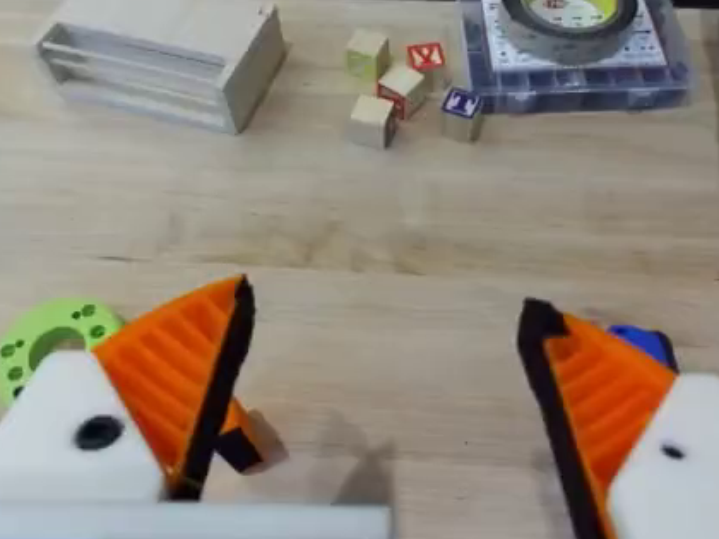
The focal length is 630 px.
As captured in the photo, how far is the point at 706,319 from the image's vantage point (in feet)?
1.448

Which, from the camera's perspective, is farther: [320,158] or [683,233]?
[320,158]

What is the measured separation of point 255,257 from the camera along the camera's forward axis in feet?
1.595

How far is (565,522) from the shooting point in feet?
1.251

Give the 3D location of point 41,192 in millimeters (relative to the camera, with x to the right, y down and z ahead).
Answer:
(-262, -64, 527)

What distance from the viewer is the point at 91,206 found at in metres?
0.518

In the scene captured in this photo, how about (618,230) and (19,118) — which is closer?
(618,230)

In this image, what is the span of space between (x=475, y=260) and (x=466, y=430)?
130 millimetres

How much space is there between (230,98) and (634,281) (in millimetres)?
348

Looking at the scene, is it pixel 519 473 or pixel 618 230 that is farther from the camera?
pixel 618 230

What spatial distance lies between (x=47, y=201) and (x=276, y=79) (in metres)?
0.223

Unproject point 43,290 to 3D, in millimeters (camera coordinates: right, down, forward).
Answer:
(-238, 16, 480)

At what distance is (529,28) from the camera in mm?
510

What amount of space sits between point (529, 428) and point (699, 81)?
366mm

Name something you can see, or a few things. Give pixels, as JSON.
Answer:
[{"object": "green ring", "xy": [48, 344]}]

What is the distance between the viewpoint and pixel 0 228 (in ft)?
1.675

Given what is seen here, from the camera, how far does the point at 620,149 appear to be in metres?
0.520

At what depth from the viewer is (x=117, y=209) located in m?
0.515
